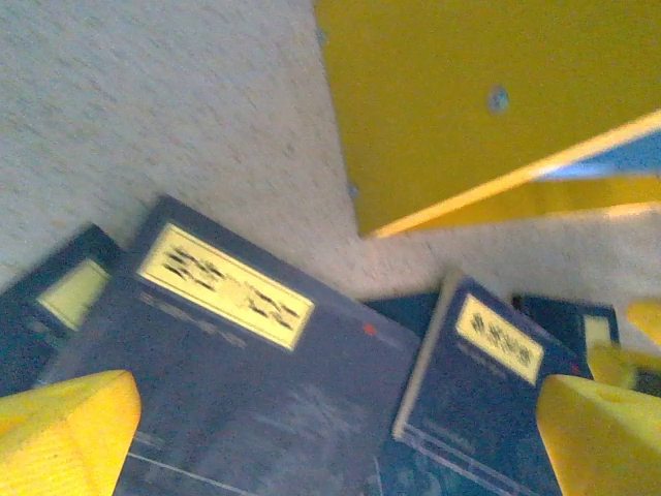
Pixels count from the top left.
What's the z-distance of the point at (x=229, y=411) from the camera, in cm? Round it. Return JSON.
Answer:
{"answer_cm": 22}
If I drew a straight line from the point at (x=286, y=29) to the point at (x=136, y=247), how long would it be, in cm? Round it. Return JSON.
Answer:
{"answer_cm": 21}
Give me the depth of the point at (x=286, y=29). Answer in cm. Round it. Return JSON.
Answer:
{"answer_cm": 31}
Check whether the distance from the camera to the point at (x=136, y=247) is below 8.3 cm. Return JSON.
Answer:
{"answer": false}
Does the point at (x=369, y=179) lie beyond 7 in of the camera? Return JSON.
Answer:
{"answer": true}
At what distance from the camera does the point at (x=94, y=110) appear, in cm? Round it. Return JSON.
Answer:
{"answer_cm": 23}
